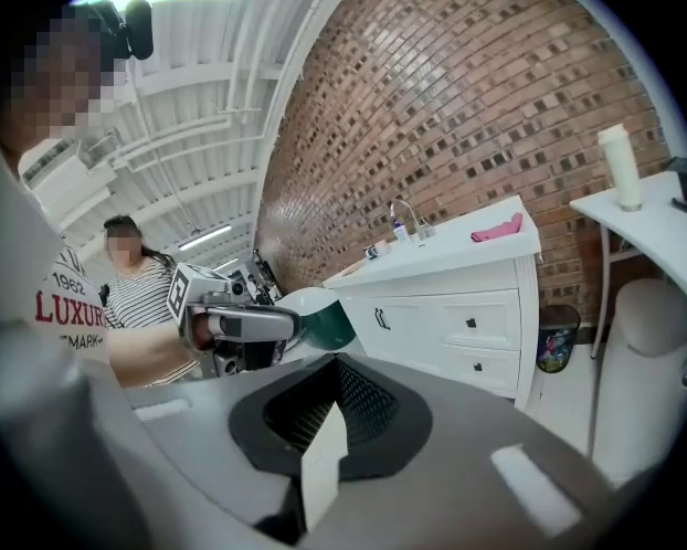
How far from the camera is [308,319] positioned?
2001 mm

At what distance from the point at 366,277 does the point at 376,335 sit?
471 mm

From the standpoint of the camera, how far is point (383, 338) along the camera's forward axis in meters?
1.03

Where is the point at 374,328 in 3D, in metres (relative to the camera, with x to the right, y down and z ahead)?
(0.207, 0.352, 1.057)

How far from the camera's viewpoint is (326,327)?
1937 millimetres

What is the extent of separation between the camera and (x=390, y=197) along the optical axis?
118.0 cm

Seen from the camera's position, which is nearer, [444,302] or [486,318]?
[486,318]

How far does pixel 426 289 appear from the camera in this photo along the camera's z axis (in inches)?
24.72

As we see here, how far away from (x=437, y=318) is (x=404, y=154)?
101.8 centimetres

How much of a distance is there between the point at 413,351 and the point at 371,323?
1.038ft

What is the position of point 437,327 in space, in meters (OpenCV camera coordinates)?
(0.413, 0.229, 0.657)

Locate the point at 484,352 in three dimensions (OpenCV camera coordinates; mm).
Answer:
(559, 308, 512)

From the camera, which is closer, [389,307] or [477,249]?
[477,249]

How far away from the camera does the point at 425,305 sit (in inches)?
26.14

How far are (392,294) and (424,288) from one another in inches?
7.38

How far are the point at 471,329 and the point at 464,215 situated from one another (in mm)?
666

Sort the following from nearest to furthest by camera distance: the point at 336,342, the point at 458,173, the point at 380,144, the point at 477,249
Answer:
the point at 477,249 → the point at 458,173 → the point at 380,144 → the point at 336,342

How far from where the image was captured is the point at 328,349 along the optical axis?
203.2cm

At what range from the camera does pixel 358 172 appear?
4.265 ft

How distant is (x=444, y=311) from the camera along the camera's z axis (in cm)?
60.1

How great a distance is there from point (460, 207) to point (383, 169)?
612 mm

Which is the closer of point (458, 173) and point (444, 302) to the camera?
point (444, 302)

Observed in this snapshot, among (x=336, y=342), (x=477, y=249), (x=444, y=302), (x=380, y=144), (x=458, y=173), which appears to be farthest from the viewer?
(x=336, y=342)
